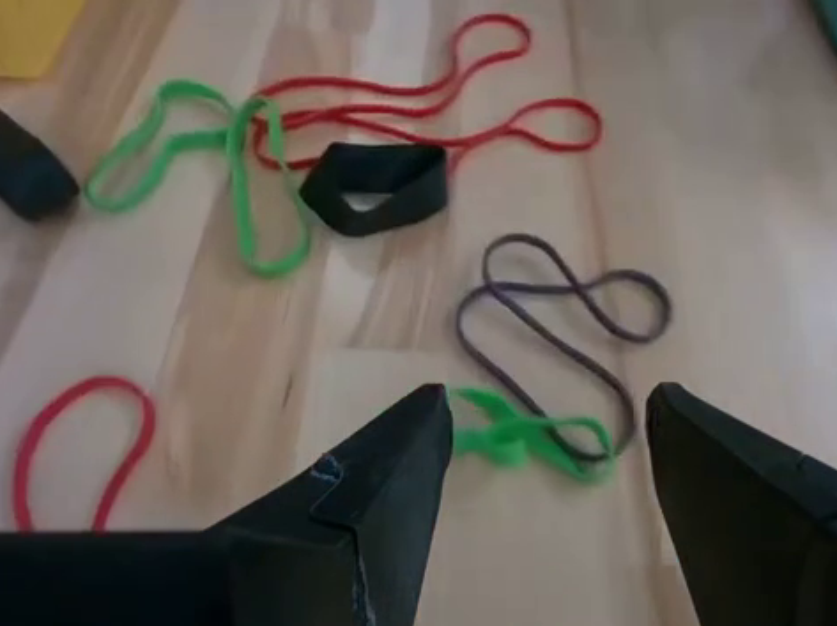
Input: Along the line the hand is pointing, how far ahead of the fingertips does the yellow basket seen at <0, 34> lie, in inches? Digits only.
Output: 5.1
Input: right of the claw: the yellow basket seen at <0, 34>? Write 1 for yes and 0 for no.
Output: 0
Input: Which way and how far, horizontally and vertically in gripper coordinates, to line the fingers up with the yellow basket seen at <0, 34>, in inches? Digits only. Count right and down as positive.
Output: (-7.5, -3.0)
